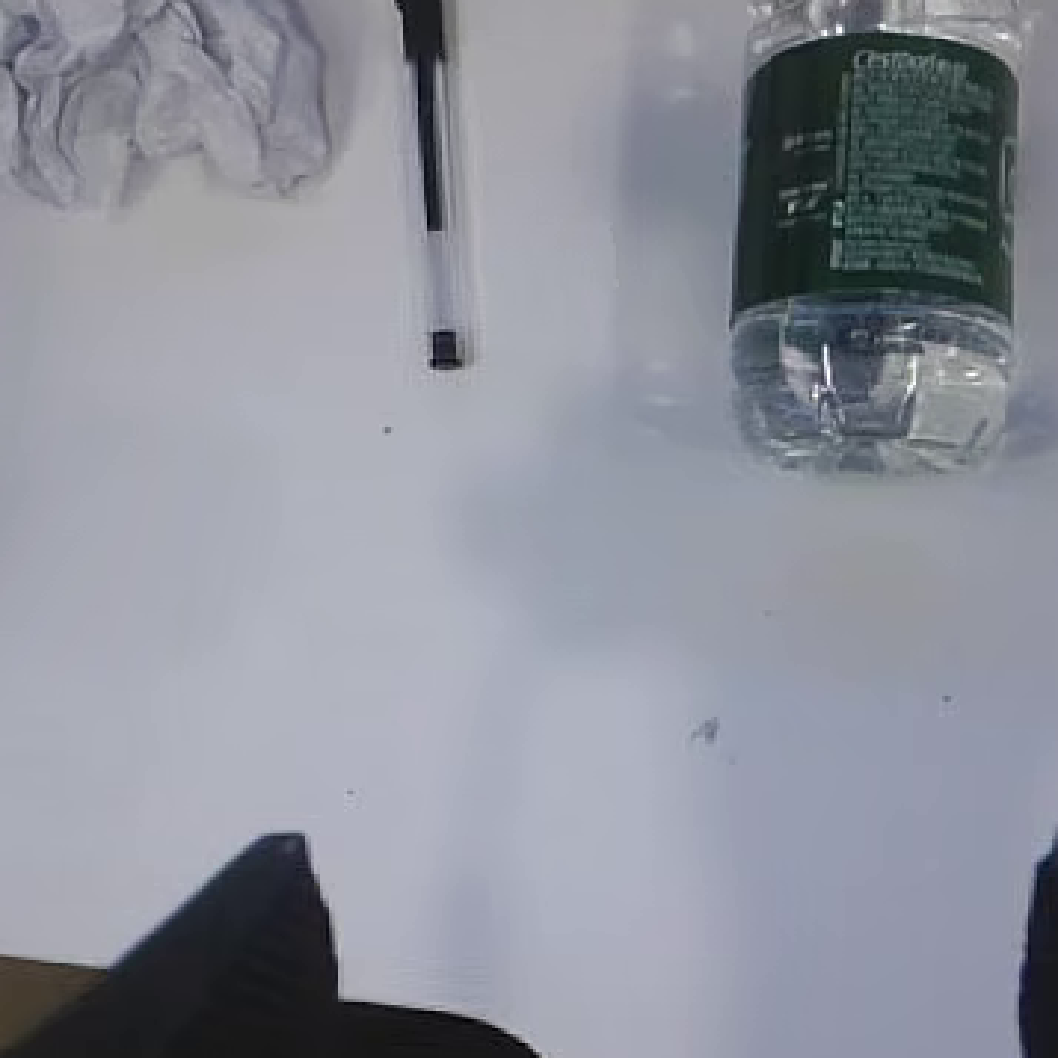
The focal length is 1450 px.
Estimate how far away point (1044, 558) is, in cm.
33.1
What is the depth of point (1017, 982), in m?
0.322
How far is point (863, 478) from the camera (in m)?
0.343
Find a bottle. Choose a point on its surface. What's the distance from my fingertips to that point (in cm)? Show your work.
Where the fingertips would meet: pixel (666, 872), depth ~ 12.1 cm
Bottle: pixel (881, 191), depth ~ 29.0 cm
Ahead = object depth - fingertip depth = 29.0 - 12.1 = 16.9 cm
Right of the fingertips ~ 4.1 cm
Down from the fingertips ~ -10.0 cm
Distance = sqrt(ahead**2 + right**2 + down**2) = sqrt(16.9**2 + 4.1**2 + (-10.0)**2) = 20.1 cm
